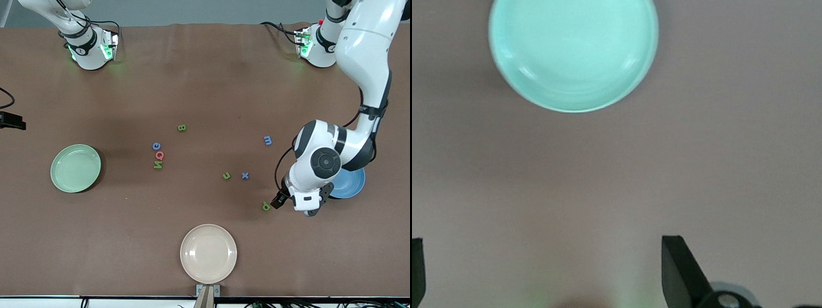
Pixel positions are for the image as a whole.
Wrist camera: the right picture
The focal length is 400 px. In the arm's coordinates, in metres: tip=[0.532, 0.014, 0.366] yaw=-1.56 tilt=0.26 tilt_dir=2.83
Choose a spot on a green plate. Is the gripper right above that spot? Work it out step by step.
Green plate: pixel (573, 30)
Spot straight below the gripper: (581, 42)
Gap right in the picture ≈ -0.009 m
Gap up in the picture ≈ 0.014 m
Picture right, in the arm's axes = (cos(yaw), sin(yaw)) = (cos(-1.56), sin(-1.56)) = (0.011, -1.000)
Picture up, in the arm's axes = (-sin(yaw), cos(yaw)) = (1.000, 0.011)
Move = gap right × picture right + gap up × picture up = -0.009 × (0.011, -1.000) + 0.014 × (1.000, 0.011) = (0.014, 0.009) m
New position = tip + move = (0.532, 0.014) + (0.014, 0.009) = (0.546, 0.023) m
Length of the move = √(0.014² + 0.009²) = 0.017 m
Lined up (within 0.02 m)? 0.017 < 0.02, so yes
